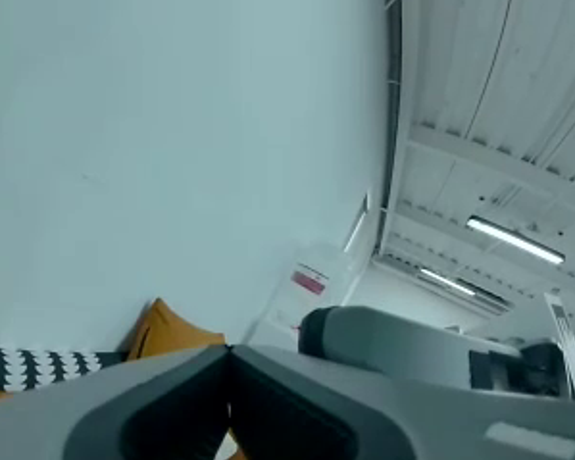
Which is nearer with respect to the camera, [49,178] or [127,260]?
[49,178]

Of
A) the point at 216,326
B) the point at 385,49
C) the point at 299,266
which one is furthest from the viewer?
the point at 385,49

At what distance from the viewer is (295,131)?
1.15 meters

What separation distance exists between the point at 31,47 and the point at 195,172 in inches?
18.91

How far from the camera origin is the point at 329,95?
4.356 ft

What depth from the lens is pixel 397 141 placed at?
2950 millimetres

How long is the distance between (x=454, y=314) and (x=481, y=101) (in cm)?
591.4

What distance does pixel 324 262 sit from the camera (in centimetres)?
161.4

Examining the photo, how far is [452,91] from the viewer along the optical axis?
2243mm

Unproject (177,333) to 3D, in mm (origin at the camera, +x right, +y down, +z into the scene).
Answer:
(-297, 297, 755)

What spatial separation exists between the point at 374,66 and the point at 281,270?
1490mm

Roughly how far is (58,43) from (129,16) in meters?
0.15

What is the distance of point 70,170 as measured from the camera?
1.367 ft

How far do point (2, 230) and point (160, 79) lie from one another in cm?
41.9

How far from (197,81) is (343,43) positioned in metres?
0.97

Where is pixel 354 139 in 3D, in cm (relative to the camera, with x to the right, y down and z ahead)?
(47.5, -61.5, 195.8)

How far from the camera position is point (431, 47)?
192.3 cm

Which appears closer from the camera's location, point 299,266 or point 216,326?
point 216,326

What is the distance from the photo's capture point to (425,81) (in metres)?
2.28

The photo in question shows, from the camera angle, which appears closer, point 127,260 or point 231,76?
point 127,260

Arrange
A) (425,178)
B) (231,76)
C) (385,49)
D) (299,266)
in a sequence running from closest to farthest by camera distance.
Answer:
(231,76) → (299,266) → (385,49) → (425,178)

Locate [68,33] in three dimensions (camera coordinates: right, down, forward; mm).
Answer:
(-334, -309, 313)

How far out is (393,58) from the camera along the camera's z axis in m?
2.08
